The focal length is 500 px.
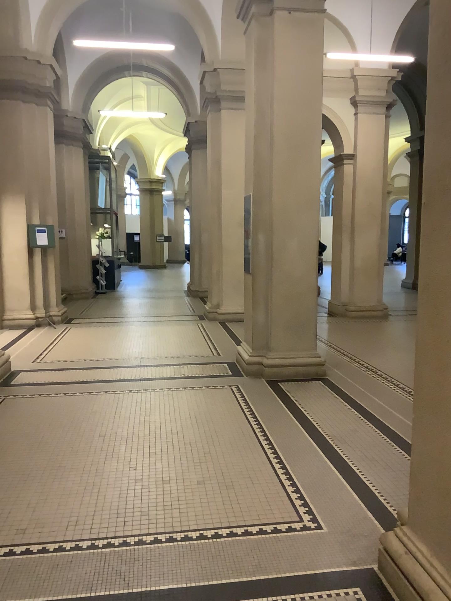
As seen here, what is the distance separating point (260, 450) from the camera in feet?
12.0

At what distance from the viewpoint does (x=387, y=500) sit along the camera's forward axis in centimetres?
298

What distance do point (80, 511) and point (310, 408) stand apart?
2359 mm

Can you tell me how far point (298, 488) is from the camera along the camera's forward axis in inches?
122

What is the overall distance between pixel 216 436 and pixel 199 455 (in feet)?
1.19

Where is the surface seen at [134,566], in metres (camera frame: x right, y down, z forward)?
(-0.43, 1.29, 2.37)

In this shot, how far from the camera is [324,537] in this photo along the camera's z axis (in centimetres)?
259

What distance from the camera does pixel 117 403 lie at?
15.3 ft

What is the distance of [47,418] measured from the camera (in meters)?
4.28

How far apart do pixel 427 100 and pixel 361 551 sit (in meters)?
2.12

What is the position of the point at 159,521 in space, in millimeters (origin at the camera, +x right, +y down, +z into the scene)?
(-355, 1247, 2740)

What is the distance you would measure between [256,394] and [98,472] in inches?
80.1

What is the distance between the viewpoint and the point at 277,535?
8.55 ft

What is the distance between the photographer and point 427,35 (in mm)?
2029

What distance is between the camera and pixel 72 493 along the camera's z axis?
303cm

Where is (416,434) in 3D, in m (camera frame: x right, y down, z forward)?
(0.83, 0.61, 2.17)
